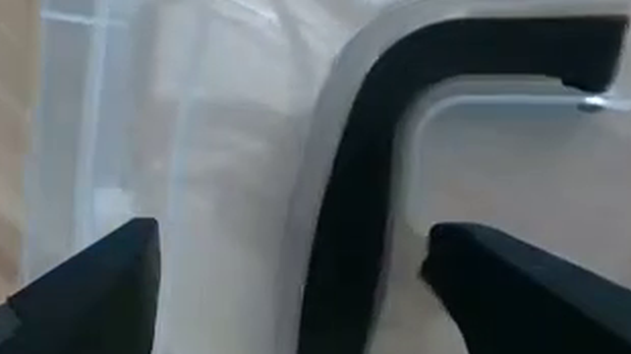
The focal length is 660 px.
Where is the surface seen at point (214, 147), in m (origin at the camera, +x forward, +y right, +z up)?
(0.127, -0.020, 0.006)

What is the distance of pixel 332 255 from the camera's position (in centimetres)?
12.3

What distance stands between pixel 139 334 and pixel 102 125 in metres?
0.057

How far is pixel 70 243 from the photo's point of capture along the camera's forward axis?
0.143 metres

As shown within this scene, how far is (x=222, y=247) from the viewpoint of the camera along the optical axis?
5.11 inches

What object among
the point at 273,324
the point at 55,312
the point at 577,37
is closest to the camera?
the point at 55,312

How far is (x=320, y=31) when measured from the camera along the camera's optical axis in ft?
0.384

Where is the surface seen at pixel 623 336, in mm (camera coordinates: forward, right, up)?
(71, 31, -16)

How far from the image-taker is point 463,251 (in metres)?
0.104

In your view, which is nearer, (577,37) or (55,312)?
(55,312)

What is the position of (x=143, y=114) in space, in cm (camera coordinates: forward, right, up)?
(13.1, -3.5, 1.3)

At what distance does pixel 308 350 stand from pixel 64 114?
0.232ft

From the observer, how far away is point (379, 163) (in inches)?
4.61

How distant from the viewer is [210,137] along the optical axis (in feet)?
0.417

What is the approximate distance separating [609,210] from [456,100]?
2.9 cm

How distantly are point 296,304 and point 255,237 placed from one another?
0.048ft

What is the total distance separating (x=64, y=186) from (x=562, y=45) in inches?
4.04

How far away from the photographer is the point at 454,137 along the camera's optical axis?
11.4 cm

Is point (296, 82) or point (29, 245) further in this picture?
point (29, 245)

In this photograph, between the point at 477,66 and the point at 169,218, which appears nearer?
the point at 477,66

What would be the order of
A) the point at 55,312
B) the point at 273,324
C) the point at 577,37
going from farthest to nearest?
the point at 273,324 > the point at 577,37 > the point at 55,312

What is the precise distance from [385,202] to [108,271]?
0.053 m

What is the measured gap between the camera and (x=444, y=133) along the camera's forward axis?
0.375 feet
